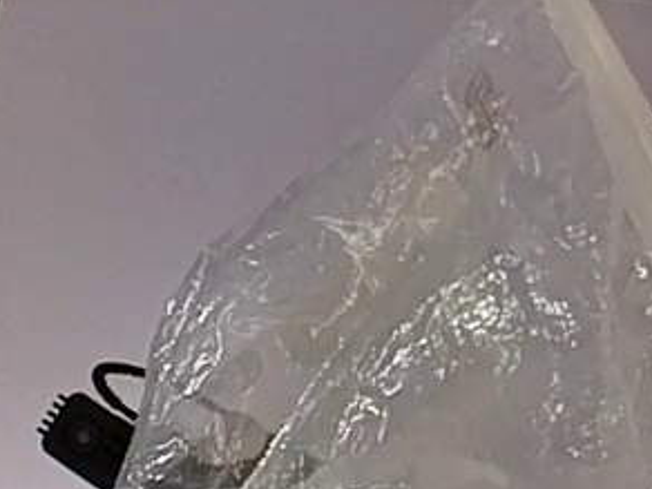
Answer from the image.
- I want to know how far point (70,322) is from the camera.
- Approx. 916 mm.
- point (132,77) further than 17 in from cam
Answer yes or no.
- Yes.
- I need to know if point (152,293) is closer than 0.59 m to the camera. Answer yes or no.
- No.
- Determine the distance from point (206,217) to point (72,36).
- Approx. 312 mm.
